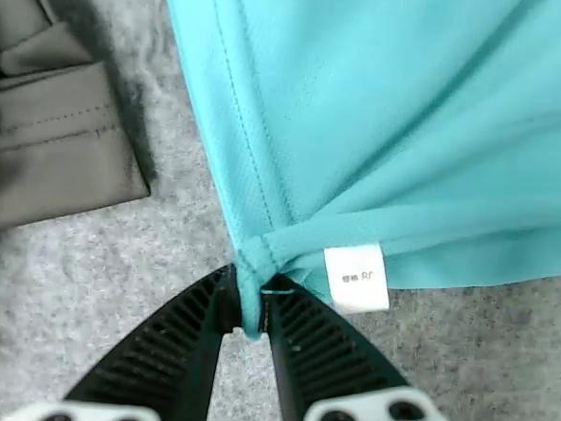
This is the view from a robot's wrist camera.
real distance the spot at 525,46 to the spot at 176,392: 13cm
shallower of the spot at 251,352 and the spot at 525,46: The spot at 525,46
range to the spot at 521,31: 12cm
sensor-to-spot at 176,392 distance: 8cm
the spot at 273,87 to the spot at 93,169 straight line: 6cm
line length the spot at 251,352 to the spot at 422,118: 10cm
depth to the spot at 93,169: 13cm
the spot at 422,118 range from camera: 13cm
